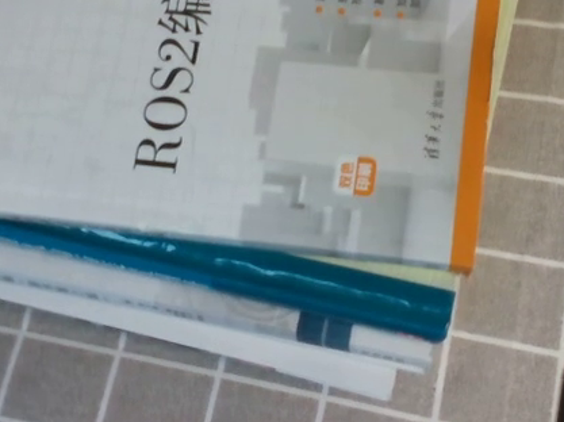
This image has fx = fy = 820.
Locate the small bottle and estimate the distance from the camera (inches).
No small bottle in view, so I can't say.
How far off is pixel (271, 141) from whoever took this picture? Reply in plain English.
12 inches, roughly.
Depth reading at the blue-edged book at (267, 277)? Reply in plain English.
It's about 12 inches away.
